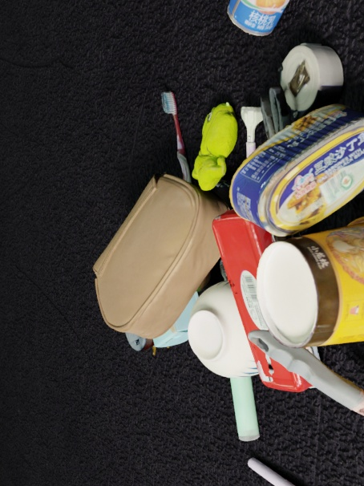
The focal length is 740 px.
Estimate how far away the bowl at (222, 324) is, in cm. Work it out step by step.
Endpoints: (211, 285), (242, 377)
True span ≈ 11.1 cm
Span in pixels = √((242 − 211)² + (377 − 285)²) = 97 px
Depth = focal length × true span / span in pixels = 740 × 11.1 / 97 = 84.7 cm
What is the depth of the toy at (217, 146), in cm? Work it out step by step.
Endpoints: (227, 102), (206, 191)
True span ≈ 10.7 cm
Span in pixels = √((227 − 206)² + (191 − 102)²) = 91 px
Depth = focal length × true span / span in pixels = 740 × 10.7 / 91 = 87.0 cm
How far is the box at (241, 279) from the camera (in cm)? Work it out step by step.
Endpoints: (233, 211), (279, 391)
True span ≈ 19.3 cm
Span in pixels = √((279 − 233)² + (391 − 211)²) = 186 px
Depth = focal length × true span / span in pixels = 740 × 19.3 / 186 = 76.8 cm
